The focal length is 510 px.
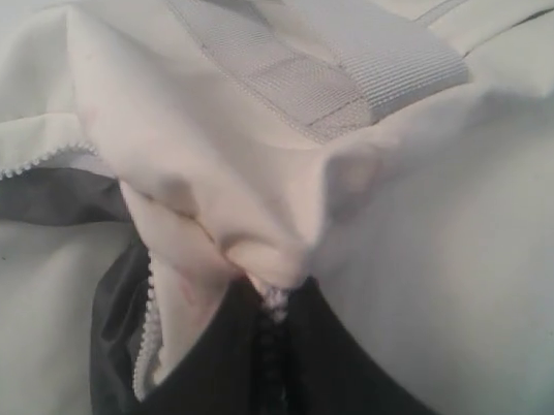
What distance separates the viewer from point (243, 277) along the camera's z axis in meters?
0.12

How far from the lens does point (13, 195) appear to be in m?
0.17

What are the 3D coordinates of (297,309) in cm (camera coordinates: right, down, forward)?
(0.4, 1.9, 9.9)

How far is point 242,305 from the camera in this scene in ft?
0.33

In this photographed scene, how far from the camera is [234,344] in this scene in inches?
3.41

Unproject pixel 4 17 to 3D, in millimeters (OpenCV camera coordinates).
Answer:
(-125, -87, 226)

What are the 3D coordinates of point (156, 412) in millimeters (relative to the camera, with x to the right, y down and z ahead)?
(-16, 26, 68)

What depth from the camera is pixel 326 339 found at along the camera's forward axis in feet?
0.29

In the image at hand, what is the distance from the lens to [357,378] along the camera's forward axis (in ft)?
0.26

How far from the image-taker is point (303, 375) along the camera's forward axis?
3.22 inches

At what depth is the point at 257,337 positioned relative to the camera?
0.09 meters

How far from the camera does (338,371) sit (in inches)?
3.14
